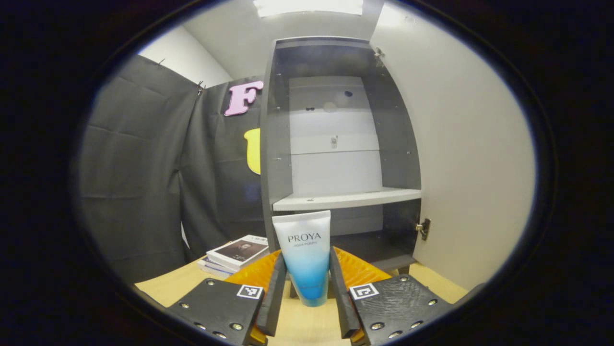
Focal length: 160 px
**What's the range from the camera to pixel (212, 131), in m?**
0.89 m, roughly.

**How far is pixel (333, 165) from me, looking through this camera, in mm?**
It's roughly 602 mm from the lens.

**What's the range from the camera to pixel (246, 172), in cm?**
The depth is 85 cm.

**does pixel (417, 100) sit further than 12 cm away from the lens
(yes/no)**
yes

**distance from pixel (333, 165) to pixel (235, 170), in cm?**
It's about 59 cm.

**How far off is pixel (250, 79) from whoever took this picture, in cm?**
It's about 96 cm away.

